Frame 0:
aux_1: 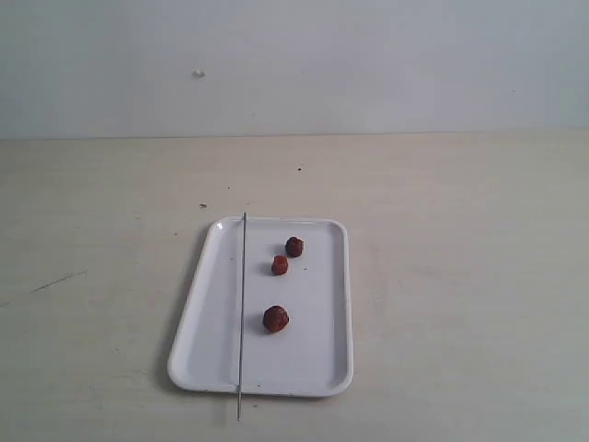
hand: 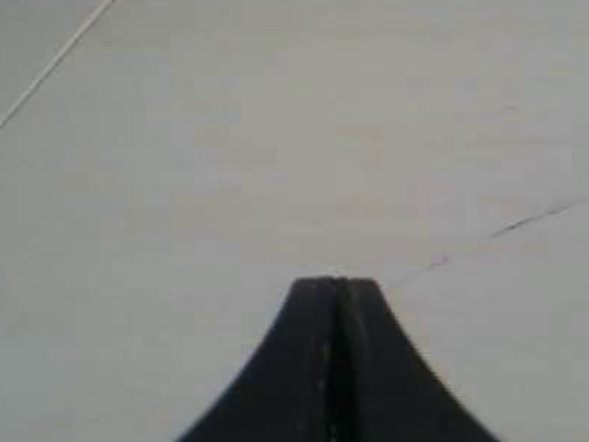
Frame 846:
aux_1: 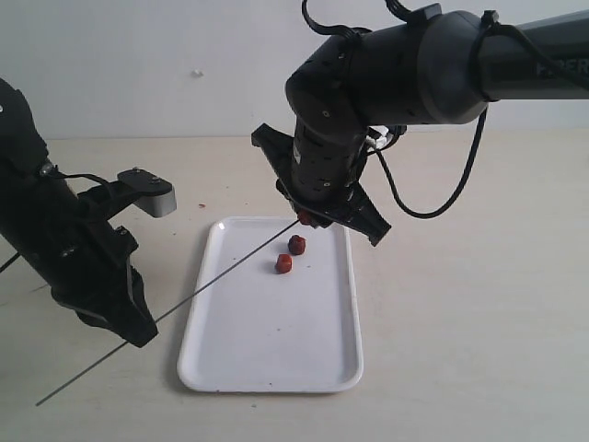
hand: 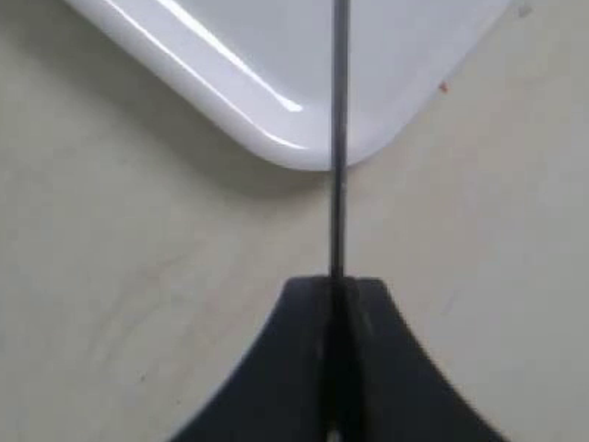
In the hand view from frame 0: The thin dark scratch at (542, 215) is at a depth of 35.3 cm.
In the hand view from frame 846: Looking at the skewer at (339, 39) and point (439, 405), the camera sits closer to point (439, 405).
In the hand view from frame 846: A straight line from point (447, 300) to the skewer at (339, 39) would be 8.4 cm long.
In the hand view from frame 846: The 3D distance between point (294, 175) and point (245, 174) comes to 1.4 cm.
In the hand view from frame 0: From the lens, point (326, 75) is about 48.8 cm away.
